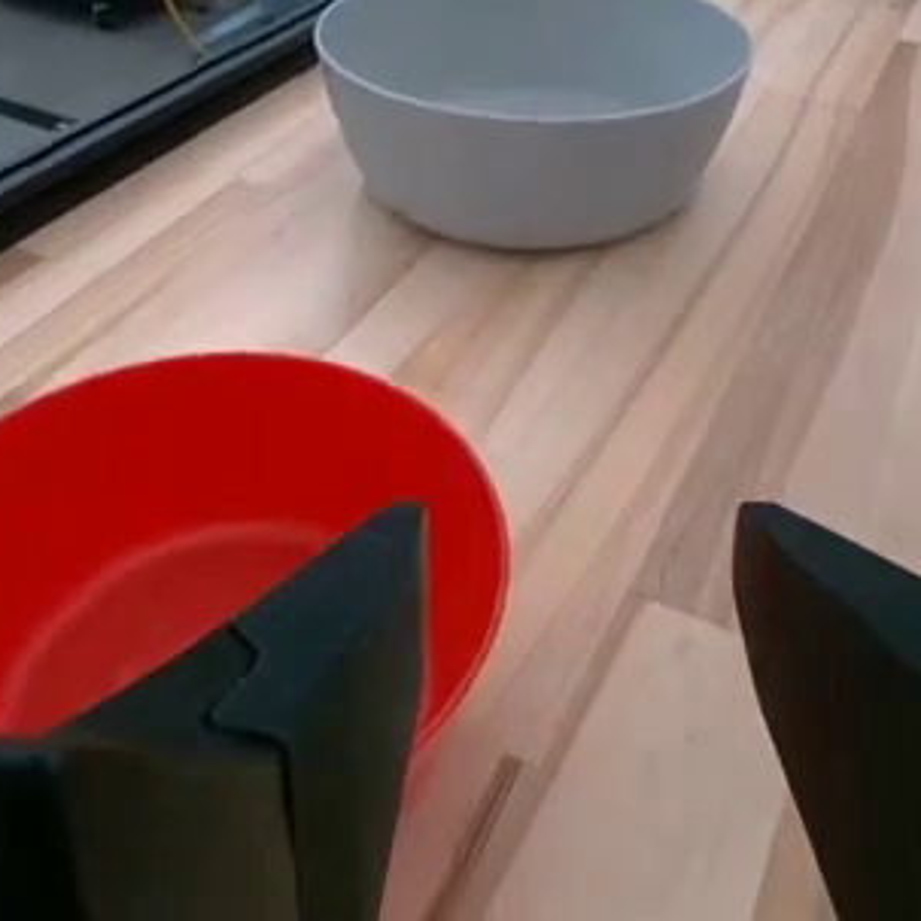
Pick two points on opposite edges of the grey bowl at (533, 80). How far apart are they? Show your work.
True span: about 14.5 cm
Edges: (332, 106), (734, 106)
Span in pixels = 734 - 332 = 402 px
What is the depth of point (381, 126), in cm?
34.7
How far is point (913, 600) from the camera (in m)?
0.079
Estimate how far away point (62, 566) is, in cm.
22.0
